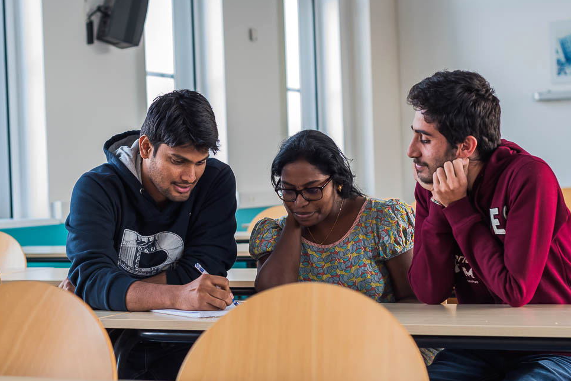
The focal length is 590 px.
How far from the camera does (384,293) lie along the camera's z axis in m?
1.80

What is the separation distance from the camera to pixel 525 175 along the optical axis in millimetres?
1408

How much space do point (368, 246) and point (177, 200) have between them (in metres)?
0.60

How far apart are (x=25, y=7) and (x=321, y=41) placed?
10.9 feet

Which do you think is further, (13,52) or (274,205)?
(274,205)

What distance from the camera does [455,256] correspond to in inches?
64.5

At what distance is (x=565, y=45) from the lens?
232 inches

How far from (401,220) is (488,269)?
1.39 feet

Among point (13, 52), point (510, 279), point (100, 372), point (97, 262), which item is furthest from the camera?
point (13, 52)

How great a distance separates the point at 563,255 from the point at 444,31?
17.7 ft

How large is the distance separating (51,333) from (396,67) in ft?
19.6

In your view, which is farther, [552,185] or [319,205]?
[319,205]

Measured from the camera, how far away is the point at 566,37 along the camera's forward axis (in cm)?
587

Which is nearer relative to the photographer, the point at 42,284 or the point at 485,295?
the point at 42,284

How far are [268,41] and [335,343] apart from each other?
4476 millimetres

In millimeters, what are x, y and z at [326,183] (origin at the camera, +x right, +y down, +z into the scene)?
(129, -22, 1851)

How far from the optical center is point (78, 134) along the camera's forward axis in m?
3.50

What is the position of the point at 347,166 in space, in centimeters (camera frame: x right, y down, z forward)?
(21, -8, 197)

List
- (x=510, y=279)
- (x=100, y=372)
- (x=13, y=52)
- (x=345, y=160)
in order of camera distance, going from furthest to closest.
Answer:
(x=13, y=52) → (x=345, y=160) → (x=510, y=279) → (x=100, y=372)

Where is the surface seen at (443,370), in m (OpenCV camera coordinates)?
(0.38, 0.43, 1.42)

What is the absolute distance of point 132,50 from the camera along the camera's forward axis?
12.7ft

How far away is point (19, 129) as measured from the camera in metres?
3.34

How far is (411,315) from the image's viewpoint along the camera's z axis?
1.37 metres
